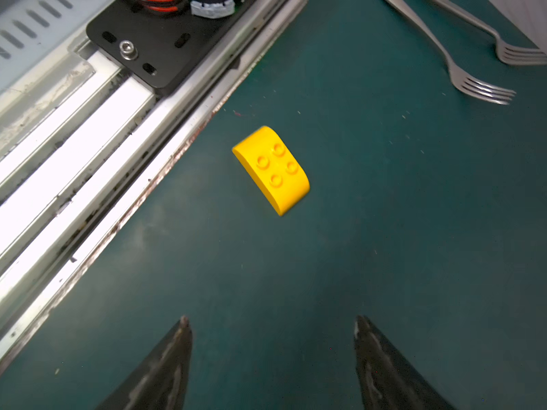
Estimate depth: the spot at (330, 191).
0.215 m from the camera.

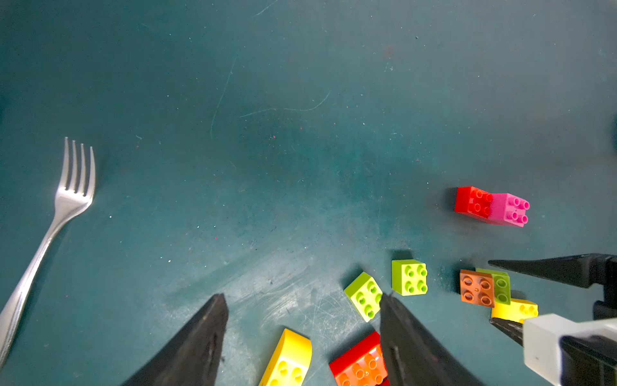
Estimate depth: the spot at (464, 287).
0.260 m from the camera.

